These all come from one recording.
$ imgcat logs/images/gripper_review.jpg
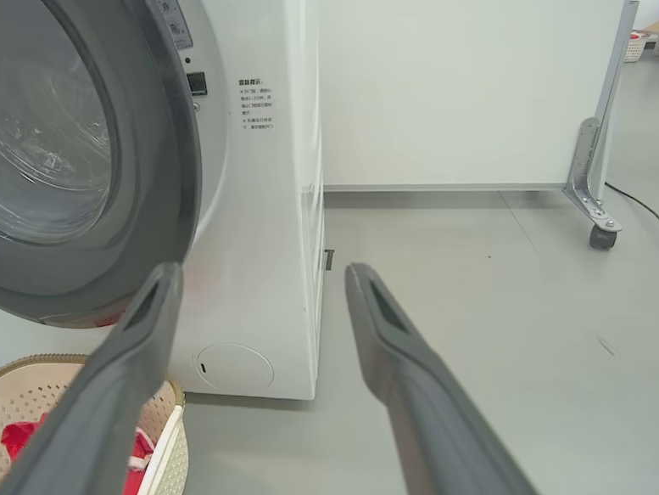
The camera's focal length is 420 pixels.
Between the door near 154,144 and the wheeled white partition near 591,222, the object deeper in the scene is the wheeled white partition.
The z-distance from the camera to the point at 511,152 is 98.5 cm.
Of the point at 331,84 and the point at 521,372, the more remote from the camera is the point at 331,84.
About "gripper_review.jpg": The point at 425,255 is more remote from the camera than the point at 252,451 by 38.5 cm.
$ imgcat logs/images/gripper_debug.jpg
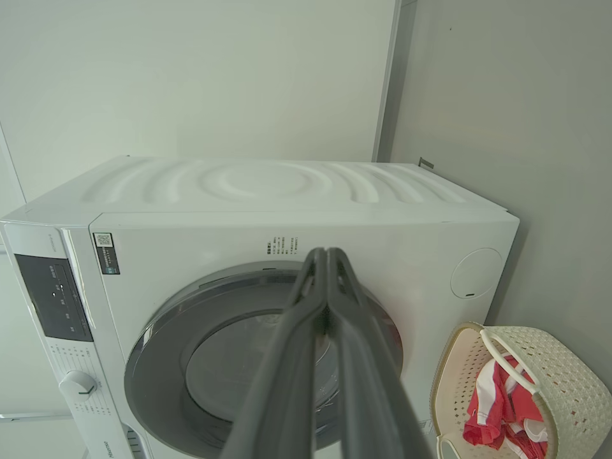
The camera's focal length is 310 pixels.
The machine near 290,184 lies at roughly 49.4 cm from the camera.
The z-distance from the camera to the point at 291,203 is 42.7 cm.
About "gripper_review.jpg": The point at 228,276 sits 44.7 cm from the camera.
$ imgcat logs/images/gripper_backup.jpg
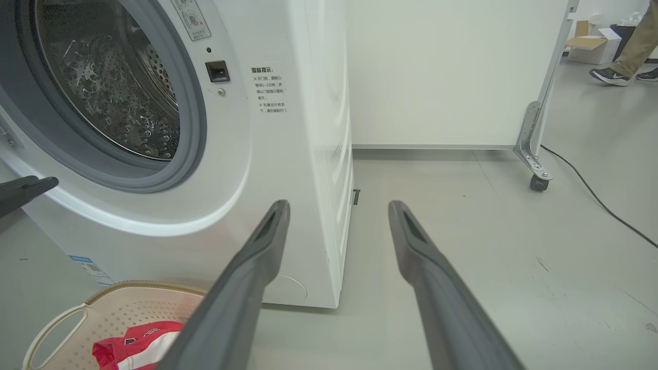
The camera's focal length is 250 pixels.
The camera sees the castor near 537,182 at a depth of 71.9 cm.
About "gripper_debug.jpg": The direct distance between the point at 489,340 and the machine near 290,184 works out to 35.7 cm.
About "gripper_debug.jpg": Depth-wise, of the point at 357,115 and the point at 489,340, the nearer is the point at 489,340.
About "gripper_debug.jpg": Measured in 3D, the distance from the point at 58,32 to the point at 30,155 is 30.5 cm.
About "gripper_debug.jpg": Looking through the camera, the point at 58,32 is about 69.9 cm away.
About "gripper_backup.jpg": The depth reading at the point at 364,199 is 76.5 cm.
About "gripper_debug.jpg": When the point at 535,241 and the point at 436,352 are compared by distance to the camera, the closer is the point at 535,241.
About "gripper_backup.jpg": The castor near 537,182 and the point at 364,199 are 50.5 cm apart.
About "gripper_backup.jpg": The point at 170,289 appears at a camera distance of 41.5 cm.
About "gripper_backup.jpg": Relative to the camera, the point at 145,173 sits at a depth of 37.4 cm.
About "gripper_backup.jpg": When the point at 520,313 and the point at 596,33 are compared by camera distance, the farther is the point at 596,33.
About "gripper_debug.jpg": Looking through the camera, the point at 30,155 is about 78.5 cm away.
